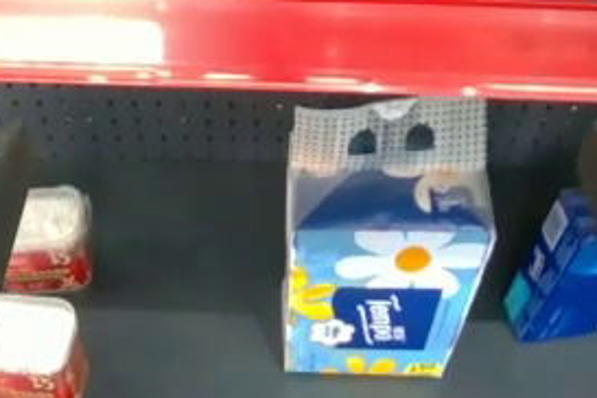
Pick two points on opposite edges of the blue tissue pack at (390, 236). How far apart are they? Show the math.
Physical size ~ 13.5 cm
Opposite edges: (289, 233), (492, 239)
Size in the image = sqrt((492 - 289)**2 + (239 - 233)**2) = 203 px
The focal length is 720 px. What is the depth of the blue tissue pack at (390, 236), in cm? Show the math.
Distance from the camera = focal length * physical size / size in the image = 720 * 13.5 / 203 = 47.9 cm
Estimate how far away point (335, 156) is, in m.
0.49
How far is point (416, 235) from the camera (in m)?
0.47
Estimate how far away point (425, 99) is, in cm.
47.5
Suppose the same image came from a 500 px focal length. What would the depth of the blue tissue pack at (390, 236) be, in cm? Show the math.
Distance from the camera = focal length * physical size / size in the image = 500 * 13.5 / 203 = 33.3 cm
